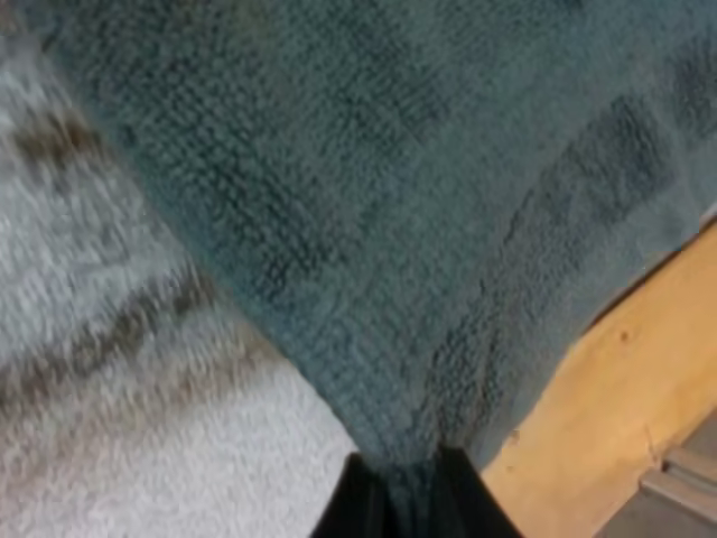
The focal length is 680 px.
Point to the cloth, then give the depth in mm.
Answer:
(369, 224), 133 mm

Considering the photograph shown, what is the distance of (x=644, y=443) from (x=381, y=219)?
22.5cm

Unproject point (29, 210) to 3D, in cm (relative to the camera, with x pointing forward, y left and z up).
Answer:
(15.2, 7.6, 1.6)

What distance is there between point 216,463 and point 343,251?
0.09 m

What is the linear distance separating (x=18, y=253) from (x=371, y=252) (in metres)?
0.08

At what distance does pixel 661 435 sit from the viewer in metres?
0.31

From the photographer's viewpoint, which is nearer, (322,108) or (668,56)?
(322,108)

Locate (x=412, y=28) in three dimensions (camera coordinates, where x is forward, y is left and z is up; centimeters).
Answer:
(13.3, -0.8, 4.9)

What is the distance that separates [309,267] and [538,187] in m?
0.06

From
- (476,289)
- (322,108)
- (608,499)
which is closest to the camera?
(322,108)

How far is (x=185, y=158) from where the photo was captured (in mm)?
111

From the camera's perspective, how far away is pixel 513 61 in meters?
0.15

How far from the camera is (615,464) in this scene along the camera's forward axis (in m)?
0.30

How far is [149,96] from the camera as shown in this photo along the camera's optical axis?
0.11 metres

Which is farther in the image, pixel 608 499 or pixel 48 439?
pixel 608 499

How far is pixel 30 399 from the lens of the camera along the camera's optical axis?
0.16 m

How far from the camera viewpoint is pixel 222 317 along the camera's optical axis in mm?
184

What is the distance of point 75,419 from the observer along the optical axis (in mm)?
170
